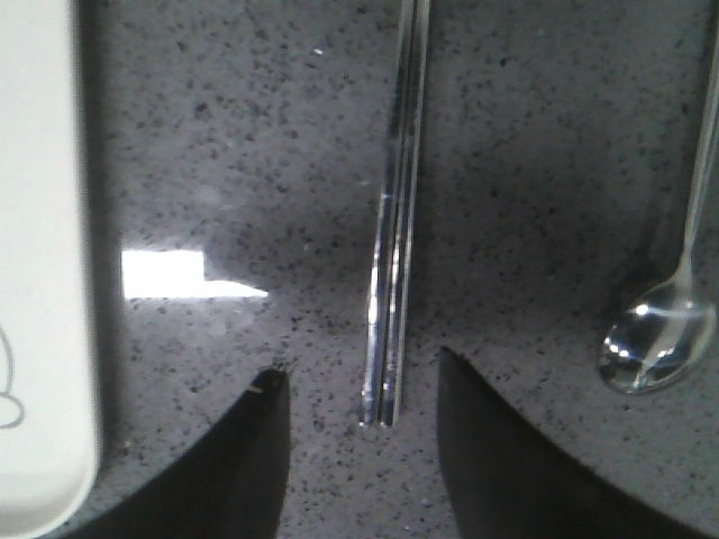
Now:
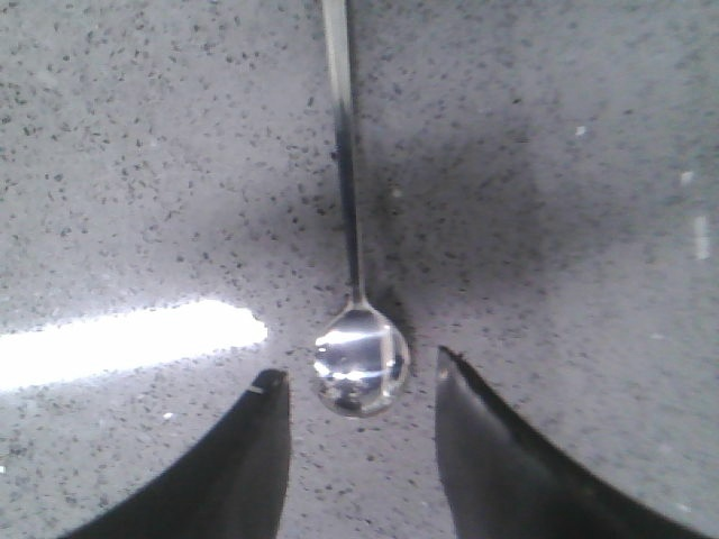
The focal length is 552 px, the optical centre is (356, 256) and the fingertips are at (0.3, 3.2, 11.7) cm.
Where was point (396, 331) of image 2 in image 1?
[698, 315]
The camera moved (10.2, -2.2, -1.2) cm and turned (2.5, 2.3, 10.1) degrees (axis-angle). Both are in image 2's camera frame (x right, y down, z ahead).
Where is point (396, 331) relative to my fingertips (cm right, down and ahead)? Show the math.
Match in image 1: (698, 315)
Lens distortion: small
With the camera's turn undone = (698, 315) rotated by (-2.5, -2.3, -10.1) degrees = (676, 280)
Parallax in x = 676 - 396 = 280 px
Pixels from centre = 676 - 356 = 320 px
Depth = (focal length · move right - pixels from centre · move ahead) / parallax = (552 · 10.2 - 320 · (-1.2)) / 280 = (5630.4 - (-384)) / 280 = 6014.4 / 280 = 21.5 cm
Right of the camera = (x - centre x) · depth / focal length = (396 - 356) · 21.5 / 552 = 1.6 cm
Down from the camera = (y - centre y) · depth / focal length = (331 - 256) · 21.5 / 552 = 2.9 cm
Offset = (right, down, depth) - fingertips = (1.6, 2.9, 21.5) - (0.3, 3.2, 11.7) = (1.3, -0.3, 9.8) cm
Between the fingers? no
